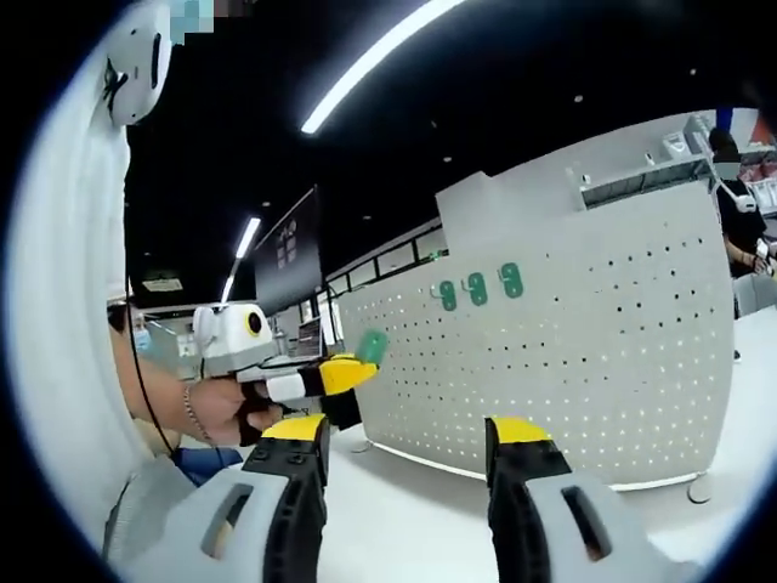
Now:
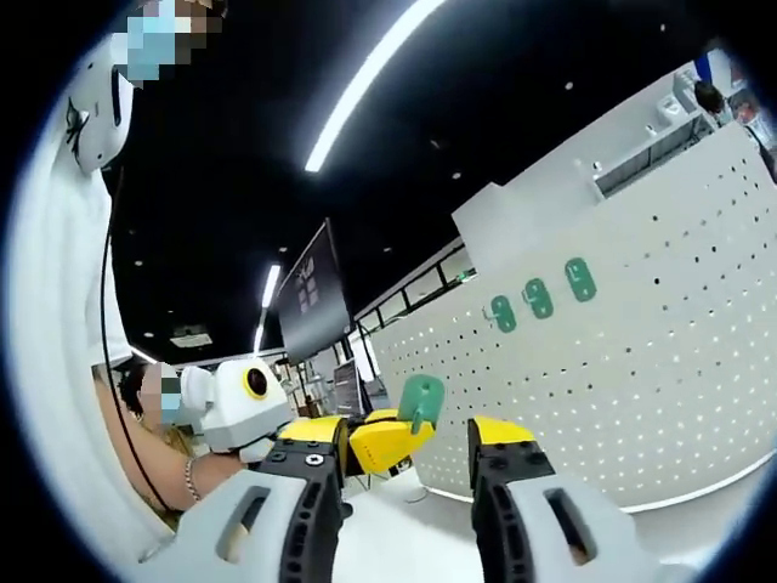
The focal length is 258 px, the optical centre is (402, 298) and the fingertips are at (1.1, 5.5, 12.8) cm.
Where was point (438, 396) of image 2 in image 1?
[383, 345]
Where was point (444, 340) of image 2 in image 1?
[400, 310]
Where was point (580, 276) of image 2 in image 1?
[511, 277]
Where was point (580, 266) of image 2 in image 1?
[513, 269]
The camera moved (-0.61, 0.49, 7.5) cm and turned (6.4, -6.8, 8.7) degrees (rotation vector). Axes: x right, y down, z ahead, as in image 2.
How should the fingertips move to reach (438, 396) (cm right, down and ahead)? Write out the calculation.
Match in image 1: (383, 345)
Lens distortion: too large to triangulate
Depth by eye ~ 15.9 cm
Right of the camera ~ 2.4 cm
Down from the camera ~ 6.4 cm
Offset = (right, down, depth) - fingertips = (2.4, 6.4, 15.9) - (1.1, 5.5, 12.8) = (1.3, 0.9, 3.1) cm
If I closed now, would that point be between the fingertips? no
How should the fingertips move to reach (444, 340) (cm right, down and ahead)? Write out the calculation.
Match in image 1: (400, 310)
Lens distortion: small
With the camera's turn undone = (400, 310) rotated by (-6.4, 6.8, -8.7) degrees = (435, 337)
Disparity in x = 435 - 444 = -9 px, too small to triangulate
Depth by eye ~ 37.1 cm
Right of the camera ~ 6.3 cm
Down from the camera ~ 6.1 cm
Offset = (right, down, depth) - fingertips = (6.3, 6.1, 37.1) - (1.1, 5.5, 12.8) = (5.2, 0.6, 24.3) cm
If I closed now, would that point be between the fingertips? no
